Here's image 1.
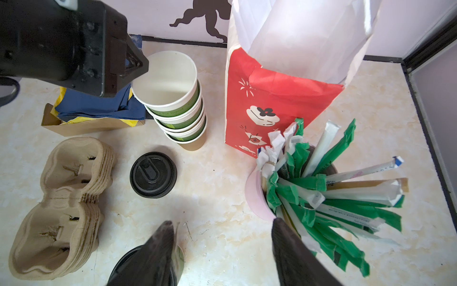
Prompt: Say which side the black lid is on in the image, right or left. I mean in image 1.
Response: Left.

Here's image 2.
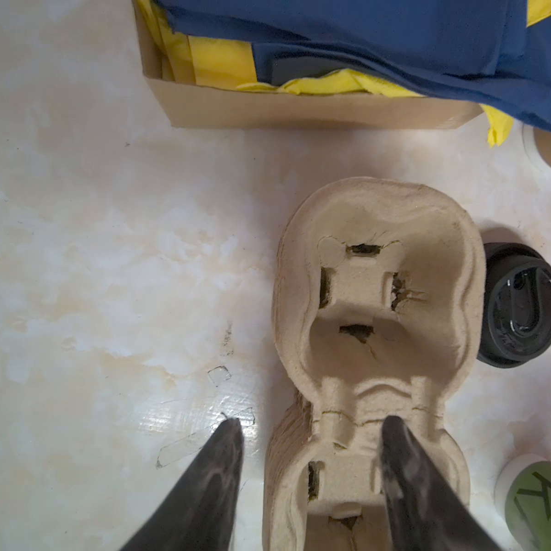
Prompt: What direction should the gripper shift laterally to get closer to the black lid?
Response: Right.

